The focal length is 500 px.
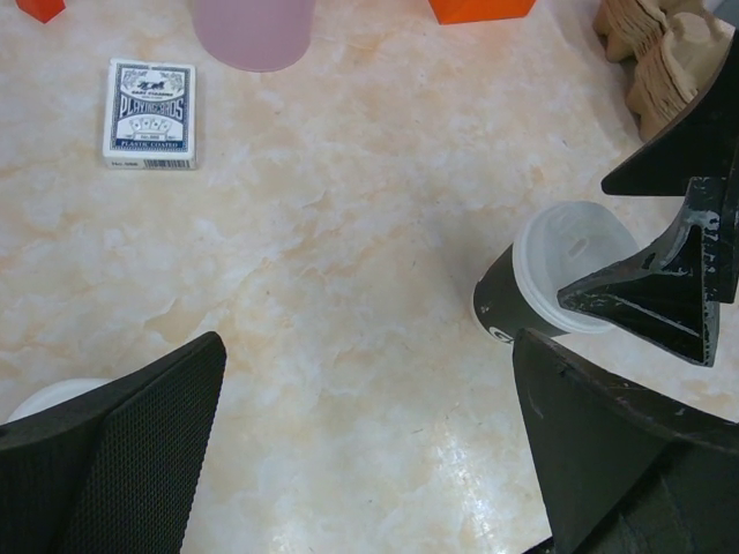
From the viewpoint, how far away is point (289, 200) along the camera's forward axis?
40.9 centimetres

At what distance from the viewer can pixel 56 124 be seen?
1.260 feet

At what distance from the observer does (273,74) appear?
1.470 feet

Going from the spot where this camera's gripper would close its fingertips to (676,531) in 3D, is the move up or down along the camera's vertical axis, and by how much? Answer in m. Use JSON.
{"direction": "down", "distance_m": 0.017}

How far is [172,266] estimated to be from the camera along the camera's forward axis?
1.209 feet

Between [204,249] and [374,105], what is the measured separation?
0.208 metres

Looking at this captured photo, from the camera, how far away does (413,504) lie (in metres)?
0.353

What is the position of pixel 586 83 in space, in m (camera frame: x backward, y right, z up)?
(-0.543, 0.237, 0.212)

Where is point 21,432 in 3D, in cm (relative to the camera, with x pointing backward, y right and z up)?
(-7.5, -5.3, -2.4)

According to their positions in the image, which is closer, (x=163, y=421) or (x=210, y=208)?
(x=163, y=421)

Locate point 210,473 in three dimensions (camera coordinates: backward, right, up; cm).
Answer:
(-32.8, -10.5, -13.0)

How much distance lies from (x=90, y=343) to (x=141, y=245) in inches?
3.08

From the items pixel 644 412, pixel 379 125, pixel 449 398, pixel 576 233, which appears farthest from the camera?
pixel 379 125

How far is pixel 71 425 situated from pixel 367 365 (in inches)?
12.09

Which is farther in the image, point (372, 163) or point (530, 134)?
point (530, 134)

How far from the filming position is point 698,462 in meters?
0.066

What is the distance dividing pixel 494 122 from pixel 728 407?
33.8cm

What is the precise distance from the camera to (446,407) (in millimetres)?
382

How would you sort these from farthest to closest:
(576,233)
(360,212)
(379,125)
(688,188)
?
(379,125)
(360,212)
(576,233)
(688,188)

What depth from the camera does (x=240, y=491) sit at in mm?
329

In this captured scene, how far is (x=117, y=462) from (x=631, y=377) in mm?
442

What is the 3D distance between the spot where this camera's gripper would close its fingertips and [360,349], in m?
0.235

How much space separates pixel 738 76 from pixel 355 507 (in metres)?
0.334

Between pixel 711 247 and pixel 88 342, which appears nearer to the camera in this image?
pixel 711 247

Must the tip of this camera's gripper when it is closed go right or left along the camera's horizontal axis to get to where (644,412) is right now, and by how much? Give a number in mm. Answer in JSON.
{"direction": "right", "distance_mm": 47}

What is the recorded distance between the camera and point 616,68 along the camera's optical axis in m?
0.564

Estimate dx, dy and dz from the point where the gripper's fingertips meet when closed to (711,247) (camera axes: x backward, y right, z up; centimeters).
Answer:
(-3.5, 12.8, 3.0)
